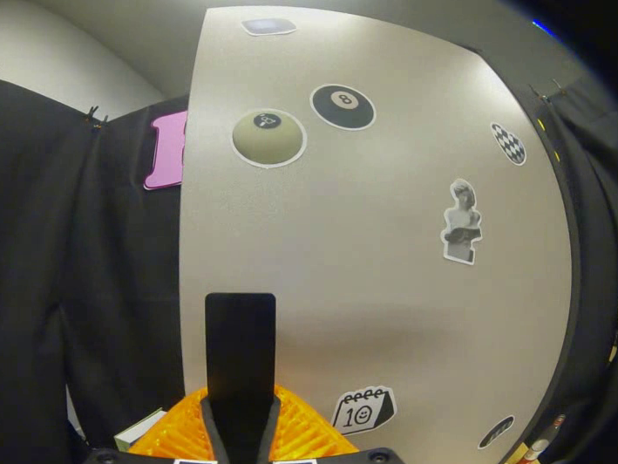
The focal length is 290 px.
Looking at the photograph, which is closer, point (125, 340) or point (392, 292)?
point (392, 292)

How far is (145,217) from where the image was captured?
0.68 meters

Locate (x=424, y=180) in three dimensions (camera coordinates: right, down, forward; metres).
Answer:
(0.086, -0.045, 0.195)

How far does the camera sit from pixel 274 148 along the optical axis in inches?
7.01

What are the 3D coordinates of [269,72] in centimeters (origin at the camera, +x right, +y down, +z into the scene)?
(-2.2, -14.6, 19.2)

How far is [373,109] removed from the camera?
0.659ft

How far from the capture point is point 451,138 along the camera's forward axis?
0.692 ft

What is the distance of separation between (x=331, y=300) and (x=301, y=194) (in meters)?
0.07

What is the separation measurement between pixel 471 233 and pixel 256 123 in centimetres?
17.7

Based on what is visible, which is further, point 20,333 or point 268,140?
point 20,333

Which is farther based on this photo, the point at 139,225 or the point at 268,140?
the point at 139,225

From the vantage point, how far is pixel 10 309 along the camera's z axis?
1.310 ft

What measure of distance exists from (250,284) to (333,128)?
0.436 ft

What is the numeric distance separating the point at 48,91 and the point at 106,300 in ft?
4.44

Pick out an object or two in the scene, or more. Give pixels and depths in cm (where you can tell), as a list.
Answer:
- white wall (31, 49)
- calendar sticker (363, 409): 15.3 cm
- bust sticker (461, 221): 19.4 cm
- pale shoe cabinet door (380, 276): 17.4 cm
- dark upright strip (241, 354): 12.1 cm
- black eight-ball sticker (342, 106): 19.6 cm

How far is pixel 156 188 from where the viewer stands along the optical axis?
70.3cm

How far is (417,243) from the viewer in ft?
0.60

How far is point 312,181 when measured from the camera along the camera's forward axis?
0.584 feet
